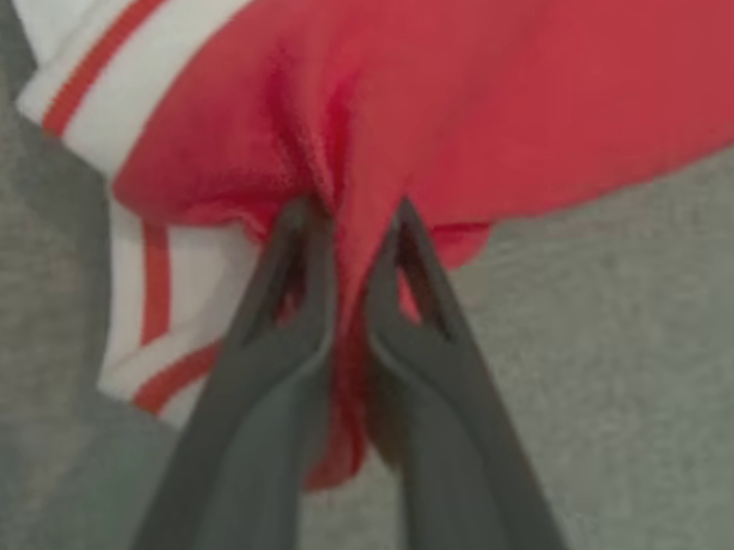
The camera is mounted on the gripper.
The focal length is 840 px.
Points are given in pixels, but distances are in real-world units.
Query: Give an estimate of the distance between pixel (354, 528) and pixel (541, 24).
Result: approximately 4.1 inches
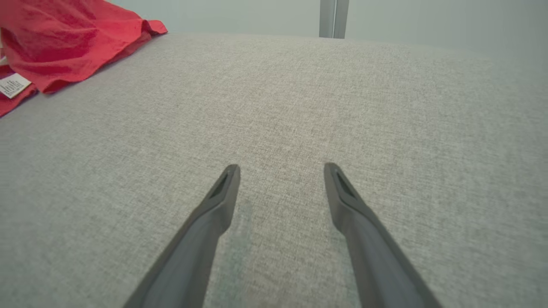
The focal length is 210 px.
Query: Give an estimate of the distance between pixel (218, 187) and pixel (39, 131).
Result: approximately 9.4 inches
